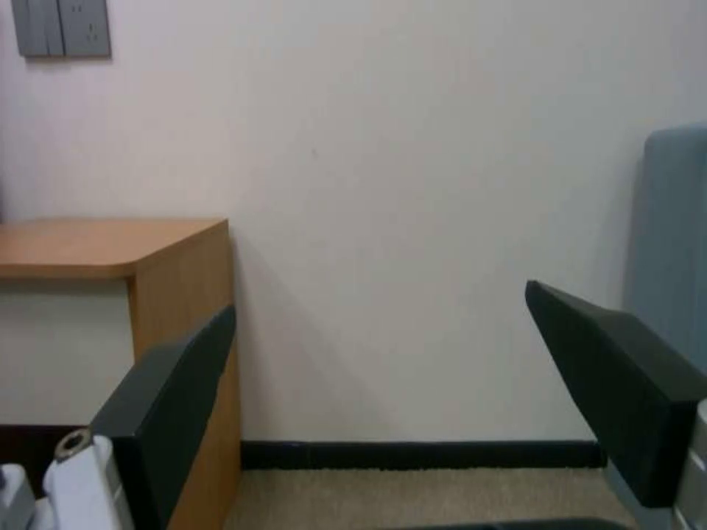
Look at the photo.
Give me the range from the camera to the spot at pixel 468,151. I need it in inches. 28.0
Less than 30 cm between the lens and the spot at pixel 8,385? No.
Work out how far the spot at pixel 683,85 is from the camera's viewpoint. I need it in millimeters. 683
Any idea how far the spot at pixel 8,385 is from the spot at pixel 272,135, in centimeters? 48.8
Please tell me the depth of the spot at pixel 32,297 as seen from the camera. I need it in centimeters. 41.7
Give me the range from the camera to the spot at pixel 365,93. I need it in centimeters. 69.7
